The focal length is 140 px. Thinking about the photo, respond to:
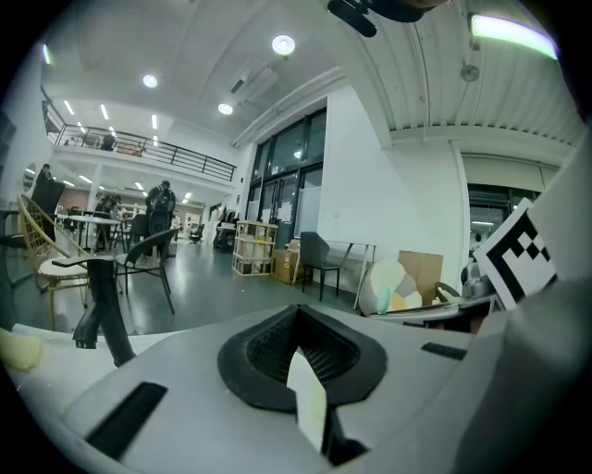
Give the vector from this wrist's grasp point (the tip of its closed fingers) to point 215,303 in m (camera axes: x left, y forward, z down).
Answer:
(0.797, 1.058, 0.593)

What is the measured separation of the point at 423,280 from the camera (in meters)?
1.42

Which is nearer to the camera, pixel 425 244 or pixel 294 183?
pixel 425 244

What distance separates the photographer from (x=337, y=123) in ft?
7.97

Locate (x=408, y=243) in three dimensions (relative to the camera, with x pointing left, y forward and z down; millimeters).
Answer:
(-1526, 1630, 89)

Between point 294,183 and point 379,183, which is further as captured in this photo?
point 294,183

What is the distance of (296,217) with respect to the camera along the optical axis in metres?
3.46

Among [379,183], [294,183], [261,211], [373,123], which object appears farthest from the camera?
[261,211]

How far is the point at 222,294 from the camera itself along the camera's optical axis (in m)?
1.37

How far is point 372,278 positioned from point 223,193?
604.3 centimetres

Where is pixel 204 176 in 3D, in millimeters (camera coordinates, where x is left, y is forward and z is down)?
(3410, 4370, -2222)

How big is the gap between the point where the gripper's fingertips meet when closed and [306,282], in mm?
2215

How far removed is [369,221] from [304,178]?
2.10m

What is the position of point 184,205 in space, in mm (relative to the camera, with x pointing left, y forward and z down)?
(5388, 5535, -1461)

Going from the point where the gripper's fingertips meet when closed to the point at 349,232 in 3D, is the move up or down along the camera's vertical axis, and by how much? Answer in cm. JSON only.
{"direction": "up", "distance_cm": 11.5}

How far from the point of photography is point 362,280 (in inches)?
54.93

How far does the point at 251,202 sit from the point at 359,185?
375.2cm

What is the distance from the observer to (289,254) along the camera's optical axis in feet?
6.79

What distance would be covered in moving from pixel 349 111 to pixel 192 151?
527.4 centimetres

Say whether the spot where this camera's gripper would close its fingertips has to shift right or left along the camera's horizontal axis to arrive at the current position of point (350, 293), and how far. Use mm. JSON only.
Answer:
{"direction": "right", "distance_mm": 742}

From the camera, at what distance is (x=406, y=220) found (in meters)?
1.66

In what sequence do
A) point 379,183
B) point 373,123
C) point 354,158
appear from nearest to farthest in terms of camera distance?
point 373,123 < point 379,183 < point 354,158

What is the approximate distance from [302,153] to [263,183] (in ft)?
5.32

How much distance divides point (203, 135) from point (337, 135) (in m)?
5.16

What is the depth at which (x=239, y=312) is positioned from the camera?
1.10 metres

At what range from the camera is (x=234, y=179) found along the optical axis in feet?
17.04

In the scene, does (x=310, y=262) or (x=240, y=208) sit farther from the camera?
(x=240, y=208)
